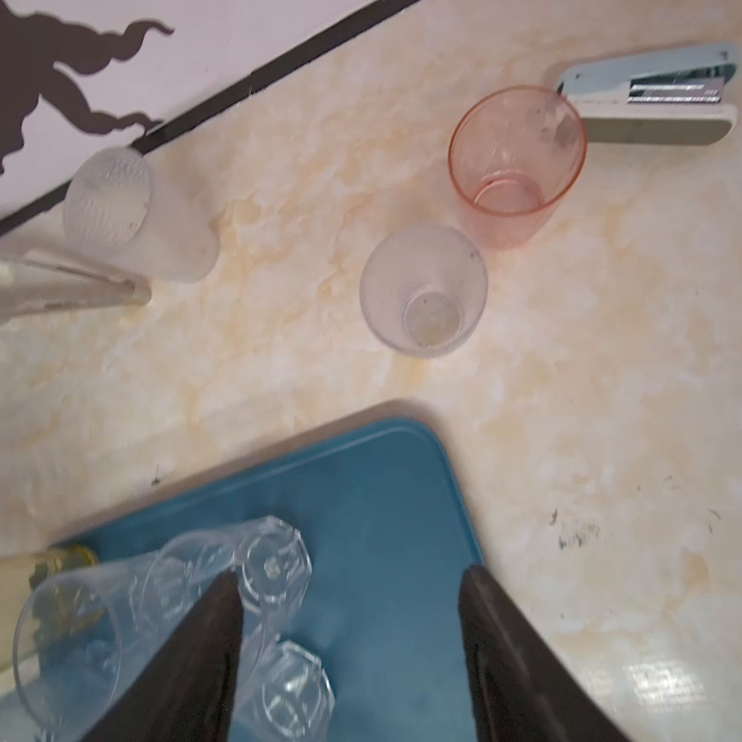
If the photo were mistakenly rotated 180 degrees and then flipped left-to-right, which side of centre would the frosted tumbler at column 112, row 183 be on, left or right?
Left
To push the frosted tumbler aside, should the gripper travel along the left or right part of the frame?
Left
